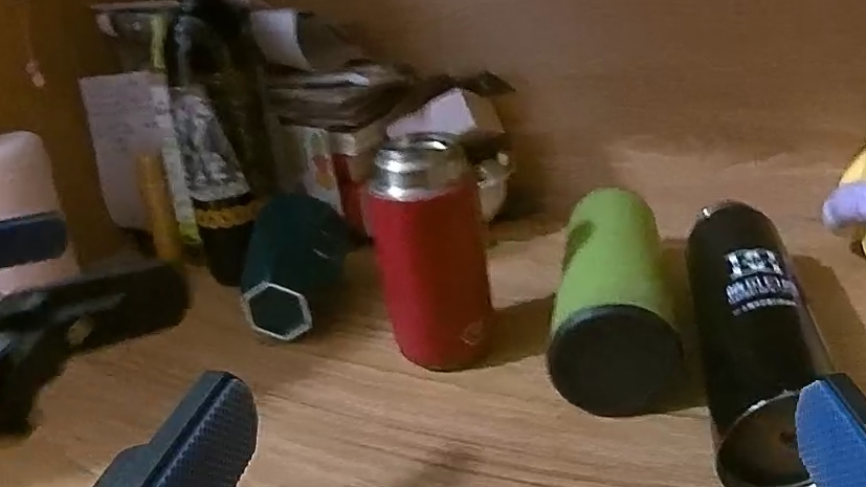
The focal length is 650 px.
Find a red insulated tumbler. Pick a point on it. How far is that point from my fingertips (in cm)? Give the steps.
Where the fingertips would meet: pixel (527, 376), depth ≈ 12.9 cm
Red insulated tumbler: pixel (421, 192), depth ≈ 32.9 cm
Forward = object depth − fingertip depth = 32.9 − 12.9 = 20.0 cm
Right of the fingertips ≈ -5.3 cm
Down from the fingertips ≈ -4.0 cm
Straight-line distance = √(forward² + right² + down²) = √(20.0² + (-5.3)² + (-4.0)²) = 21.1 cm
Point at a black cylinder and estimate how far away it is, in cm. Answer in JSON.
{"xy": [758, 344], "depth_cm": 26.0}
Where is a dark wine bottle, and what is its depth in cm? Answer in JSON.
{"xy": [218, 116], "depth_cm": 42.7}
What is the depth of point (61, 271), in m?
0.398
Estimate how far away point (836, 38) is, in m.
0.452
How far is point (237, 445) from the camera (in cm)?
9.9
